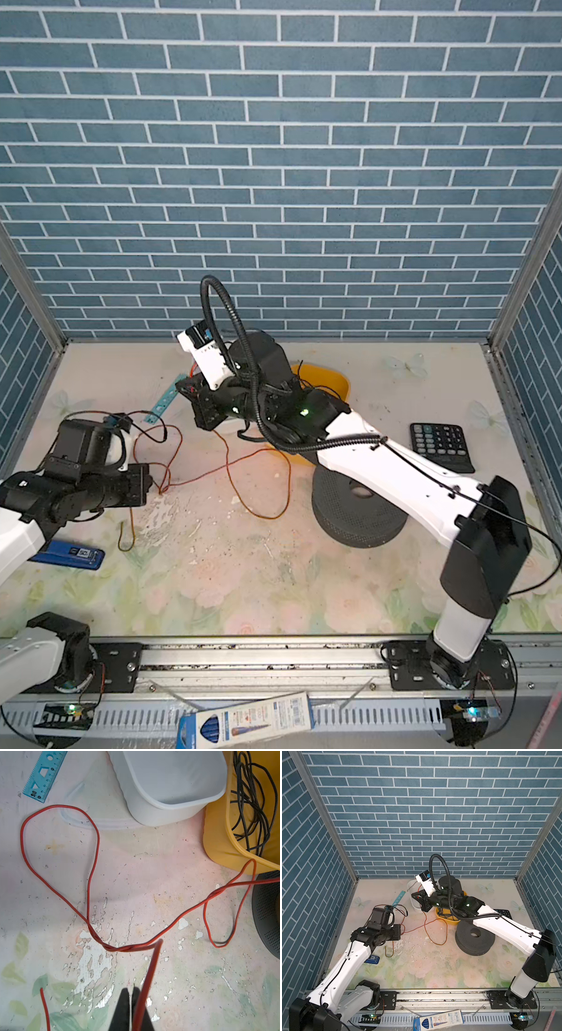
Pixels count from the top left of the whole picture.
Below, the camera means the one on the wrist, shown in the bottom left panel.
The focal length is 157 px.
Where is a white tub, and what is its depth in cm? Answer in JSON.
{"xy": [165, 806], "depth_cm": 20.7}
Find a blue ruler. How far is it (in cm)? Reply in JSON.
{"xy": [44, 777], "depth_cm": 23.9}
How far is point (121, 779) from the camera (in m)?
0.240
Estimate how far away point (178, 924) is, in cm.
26.5
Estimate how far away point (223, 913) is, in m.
0.292
